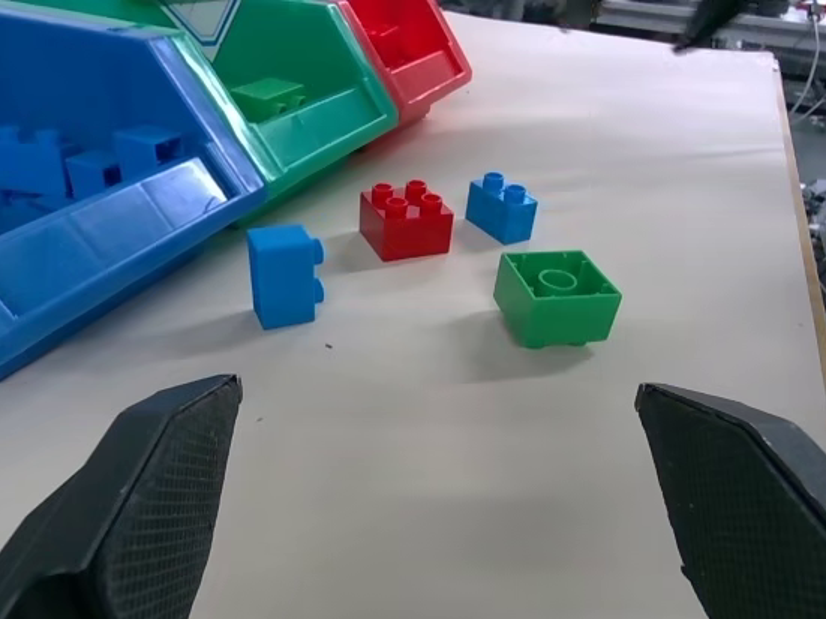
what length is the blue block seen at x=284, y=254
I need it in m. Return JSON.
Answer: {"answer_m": 0.034}
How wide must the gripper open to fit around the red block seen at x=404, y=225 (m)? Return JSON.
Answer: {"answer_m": 0.028}
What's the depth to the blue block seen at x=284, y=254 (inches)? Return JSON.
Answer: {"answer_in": 7.8}
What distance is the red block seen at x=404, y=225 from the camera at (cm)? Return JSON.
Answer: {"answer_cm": 24.8}
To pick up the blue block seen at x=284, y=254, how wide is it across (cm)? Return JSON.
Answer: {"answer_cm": 2.1}
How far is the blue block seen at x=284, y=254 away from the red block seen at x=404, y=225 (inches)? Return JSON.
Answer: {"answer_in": 2.7}
